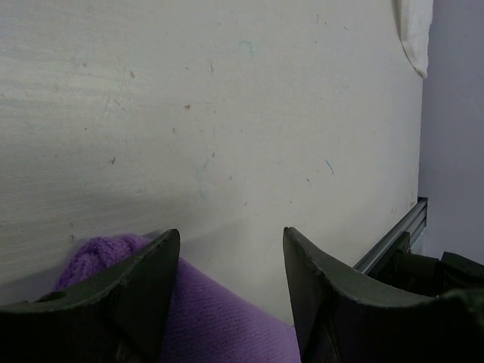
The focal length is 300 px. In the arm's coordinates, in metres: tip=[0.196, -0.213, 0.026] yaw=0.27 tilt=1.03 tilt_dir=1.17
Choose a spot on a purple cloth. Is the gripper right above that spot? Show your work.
Purple cloth: pixel (214, 327)
Going straight down, the gripper lands at: (196, 223)
Error right in the picture ≈ -0.015 m (measured in the arm's xy plane; from this camera angle, the point appears right of the landing spot)
Error up in the picture ≈ -0.043 m
Picture right, in the arm's axes = (cos(yaw), sin(yaw)) = (cos(0.27), sin(0.27)) = (0.964, 0.267)
Picture up, in the arm's axes = (-sin(yaw), cos(yaw)) = (-0.267, 0.964)
Move = error right * picture right + error up * picture up = -0.015 * (0.964, 0.267) + (-0.043) * (-0.267, 0.964) = (-0.003, -0.045) m
Target = tip + move = (0.196, -0.213) + (-0.003, -0.045) = (0.193, -0.258) m
Distance to move = sqrt((-0.003)^2 + (-0.045)^2) = 0.045 m
Lined up (within 0.02 m)? 0.045 >= 0.02, so no
